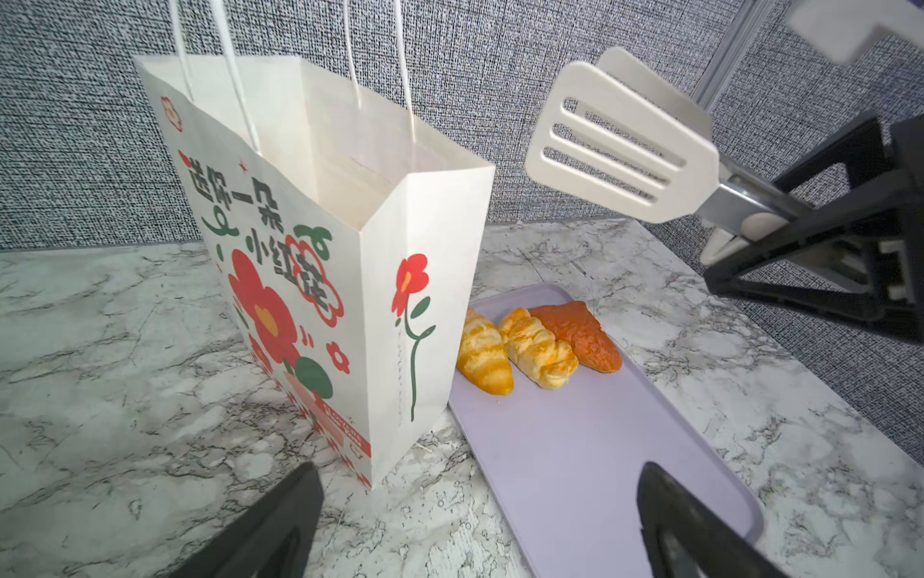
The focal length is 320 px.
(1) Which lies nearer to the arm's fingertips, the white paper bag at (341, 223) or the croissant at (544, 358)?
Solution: The white paper bag, it's closer.
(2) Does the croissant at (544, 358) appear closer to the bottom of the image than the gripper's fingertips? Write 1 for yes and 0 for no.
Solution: 0.
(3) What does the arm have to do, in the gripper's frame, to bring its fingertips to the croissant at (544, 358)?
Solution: It's 88 mm right, 154 mm down and 261 mm forward.
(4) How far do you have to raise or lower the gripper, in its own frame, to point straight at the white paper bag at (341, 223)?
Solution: It's 55 mm up.
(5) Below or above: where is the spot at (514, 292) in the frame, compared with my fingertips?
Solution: In the frame, the spot at (514, 292) is above the fingertips.
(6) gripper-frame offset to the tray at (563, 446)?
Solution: The TCP reaches the tray at (563, 446) after a tool-frame translation of 102 mm right, 218 mm down and 193 mm forward.
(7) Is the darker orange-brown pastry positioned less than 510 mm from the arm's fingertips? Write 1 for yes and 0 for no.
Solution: 1
